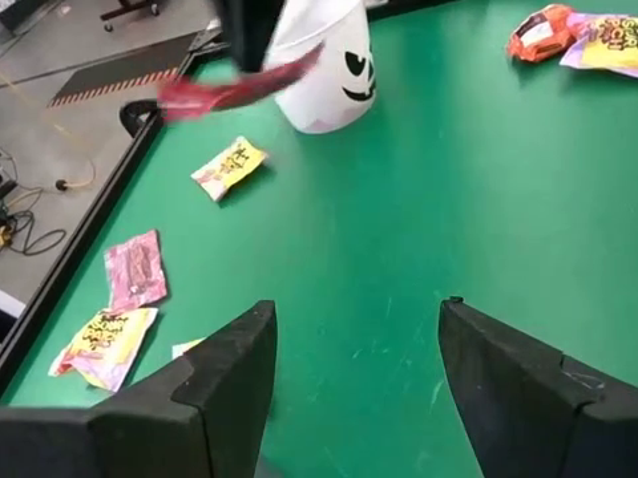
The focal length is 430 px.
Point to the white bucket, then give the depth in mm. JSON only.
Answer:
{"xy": [336, 67], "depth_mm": 423}

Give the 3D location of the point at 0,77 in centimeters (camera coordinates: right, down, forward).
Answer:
(-315.0, -159.8, 423.4)

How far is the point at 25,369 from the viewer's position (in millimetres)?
425

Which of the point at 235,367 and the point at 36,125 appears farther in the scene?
the point at 36,125

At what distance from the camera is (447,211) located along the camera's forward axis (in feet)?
1.186

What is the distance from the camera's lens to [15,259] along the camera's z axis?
2.230 m

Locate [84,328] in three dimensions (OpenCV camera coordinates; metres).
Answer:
(-0.223, 0.085, 0.406)

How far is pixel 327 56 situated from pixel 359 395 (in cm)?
30.6

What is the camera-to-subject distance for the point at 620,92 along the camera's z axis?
0.373 metres

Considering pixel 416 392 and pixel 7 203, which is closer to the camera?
pixel 416 392

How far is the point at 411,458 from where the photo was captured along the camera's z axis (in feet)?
0.853

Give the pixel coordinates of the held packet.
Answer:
(229, 90)

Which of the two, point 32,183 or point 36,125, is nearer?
point 32,183

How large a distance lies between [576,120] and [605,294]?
17.3 centimetres

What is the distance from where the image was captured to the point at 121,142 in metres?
2.576

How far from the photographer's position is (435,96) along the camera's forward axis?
457 mm

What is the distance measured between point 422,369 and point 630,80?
0.320m

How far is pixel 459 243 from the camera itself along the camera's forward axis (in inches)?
13.33

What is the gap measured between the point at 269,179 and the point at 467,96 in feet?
0.733
